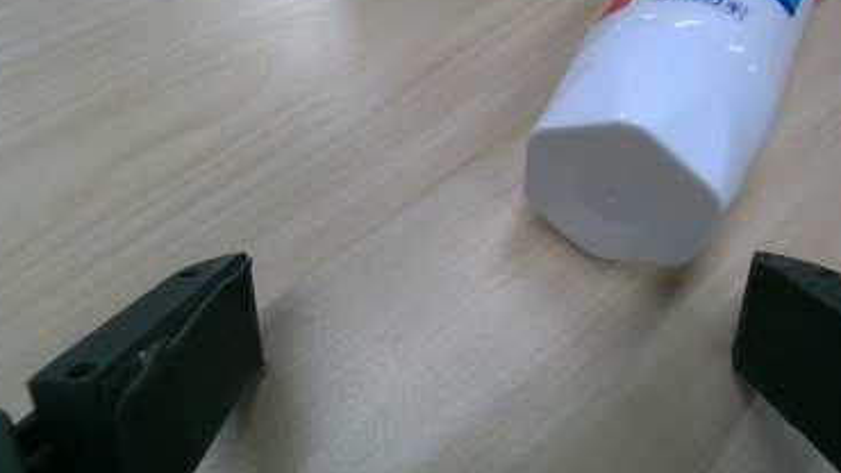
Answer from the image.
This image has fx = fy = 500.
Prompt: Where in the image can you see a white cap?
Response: <630, 189>

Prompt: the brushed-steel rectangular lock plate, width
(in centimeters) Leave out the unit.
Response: not found

